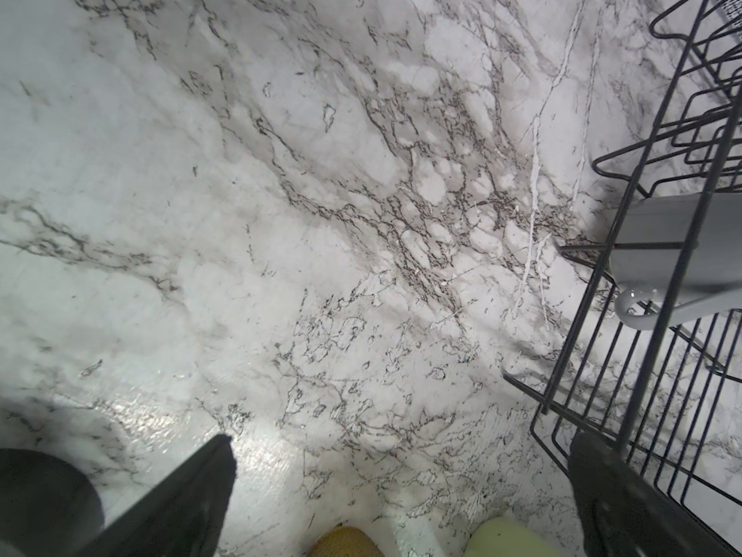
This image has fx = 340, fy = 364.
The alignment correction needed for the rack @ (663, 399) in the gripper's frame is 11.1 inches right and 7.8 inches down.
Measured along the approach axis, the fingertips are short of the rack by 7.7 inches.
